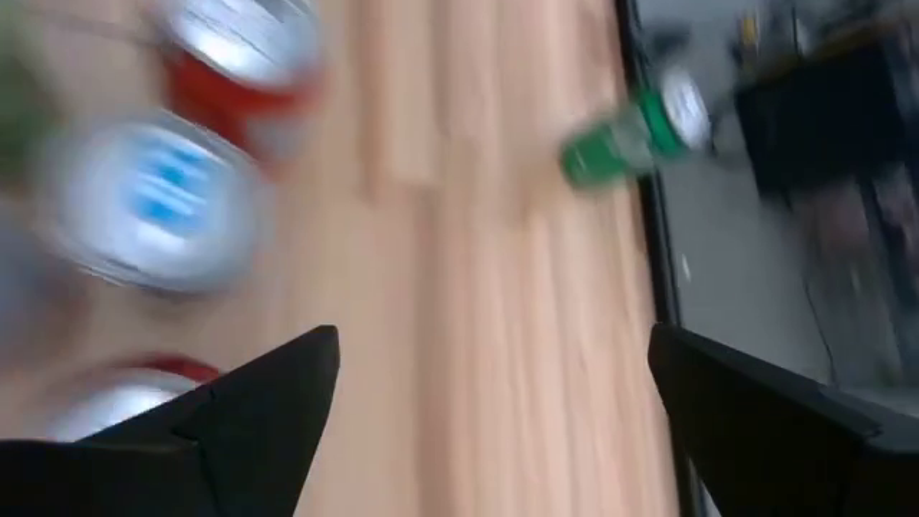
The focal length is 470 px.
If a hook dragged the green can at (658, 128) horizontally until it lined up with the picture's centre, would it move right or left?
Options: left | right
left
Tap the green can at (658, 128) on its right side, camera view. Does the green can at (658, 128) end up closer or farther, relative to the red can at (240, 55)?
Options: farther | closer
closer
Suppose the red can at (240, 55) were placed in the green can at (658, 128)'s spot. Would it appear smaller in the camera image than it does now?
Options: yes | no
yes
